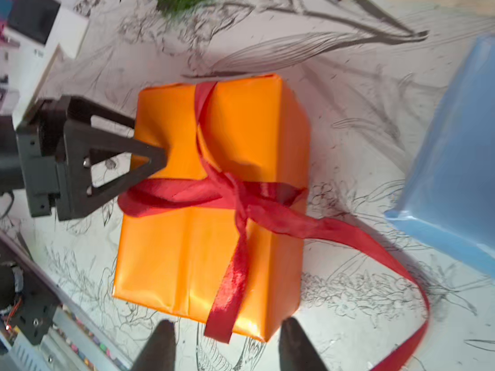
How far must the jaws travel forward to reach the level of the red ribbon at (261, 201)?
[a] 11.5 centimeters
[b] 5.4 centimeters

[a] 11.5 centimeters

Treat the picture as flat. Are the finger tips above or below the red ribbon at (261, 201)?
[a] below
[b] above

[a] below

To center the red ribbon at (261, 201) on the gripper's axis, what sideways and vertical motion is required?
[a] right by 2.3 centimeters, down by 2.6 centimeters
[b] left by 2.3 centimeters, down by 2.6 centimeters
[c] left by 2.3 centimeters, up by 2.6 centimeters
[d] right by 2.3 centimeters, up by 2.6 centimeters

[a] right by 2.3 centimeters, down by 2.6 centimeters

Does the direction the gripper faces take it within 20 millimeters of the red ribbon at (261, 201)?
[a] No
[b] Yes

[a] No

